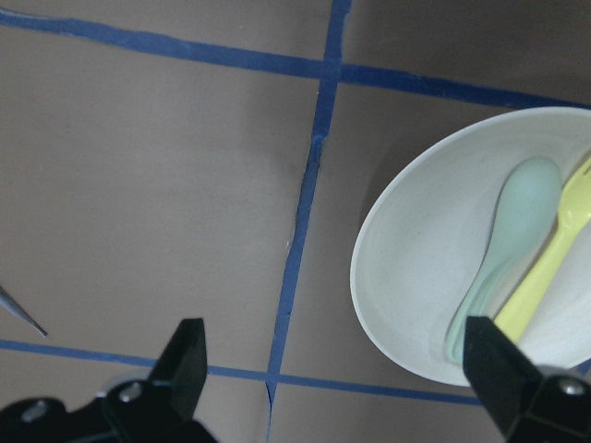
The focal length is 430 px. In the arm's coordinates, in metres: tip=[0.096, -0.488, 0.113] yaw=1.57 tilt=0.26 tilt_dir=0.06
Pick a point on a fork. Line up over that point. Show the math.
Fork: pixel (515, 314)
Where the gripper would land: (321, 193)
Offset right in the image ≈ 0.132 m
Offset up in the image ≈ -0.087 m
Image right, in the arm's axes = (cos(yaw), sin(yaw)) = (cos(1.57), sin(1.57)) = (0.001, 1.000)
Image up, in the arm's axes = (-sin(yaw), cos(yaw)) = (-1.000, 0.001)
Move = offset right · image right + offset up · image up = 0.132 · (0.001, 1.000) + (-0.087) · (-1.000, 0.001) = (0.087, 0.132) m
Goal = tip + move = (0.096, -0.488) + (0.087, 0.132) = (0.183, -0.356) m
Distance to move = √(0.087² + 0.132²) = 0.158 m
Lined up before the move (within 0.02 m)? 0.158 ≥ 0.02, so no
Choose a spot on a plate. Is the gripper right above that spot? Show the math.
Plate: pixel (421, 244)
Where the gripper would land: (321, 193)
Offset right in the image ≈ 0.066 m
Offset up in the image ≈ -0.038 m
Image right, in the arm's axes = (cos(yaw), sin(yaw)) = (cos(1.57), sin(1.57)) = (0.001, 1.000)
Image up, in the arm's axes = (-sin(yaw), cos(yaw)) = (-1.000, 0.001)
Move = offset right · image right + offset up · image up = 0.066 · (0.001, 1.000) + (-0.038) · (-1.000, 0.001) = (0.038, 0.066) m
Goal = tip + move = (0.096, -0.488) + (0.038, 0.066) = (0.134, -0.422) m
Distance to move = √(0.038² + 0.066²) = 0.076 m
Lined up (within 0.02 m)? 0.076 ≥ 0.02, so no
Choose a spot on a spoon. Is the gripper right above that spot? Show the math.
Spoon: pixel (530, 194)
Where the gripper would land: (321, 193)
Offset right in the image ≈ 0.124 m
Offset up in the image ≈ 0.002 m
Image right, in the arm's axes = (cos(yaw), sin(yaw)) = (cos(1.57), sin(1.57)) = (0.001, 1.000)
Image up, in the arm's axes = (-sin(yaw), cos(yaw)) = (-1.000, 0.001)
Move = offset right · image right + offset up · image up = 0.124 · (0.001, 1.000) + 0.002 · (-1.000, 0.001) = (-0.002, 0.124) m
Goal = tip + move = (0.096, -0.488) + (-0.002, 0.124) = (0.094, -0.364) m
Distance to move = √((-0.002)² + 0.124²) = 0.124 m
Lined up (within 0.02 m)? 0.124 ≥ 0.02, so no
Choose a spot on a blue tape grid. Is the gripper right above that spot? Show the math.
Blue tape grid: pixel (331, 71)
Where the gripper would land: (321, 193)
Offset right in the image ≈ 0.006 m
Offset up in the image ≈ 0.072 m
Image right, in the arm's axes = (cos(yaw), sin(yaw)) = (cos(1.57), sin(1.57)) = (0.001, 1.000)
Image up, in the arm's axes = (-sin(yaw), cos(yaw)) = (-1.000, 0.001)
Move = offset right · image right + offset up · image up = 0.006 · (0.001, 1.000) + 0.072 · (-1.000, 0.001) = (-0.072, 0.006) m
Goal = tip + move = (0.096, -0.488) + (-0.072, 0.006) = (0.024, -0.482) m
Distance to move = √((-0.072)² + 0.006²) = 0.072 m
Lined up (within 0.02 m)? 0.072 ≥ 0.02, so no
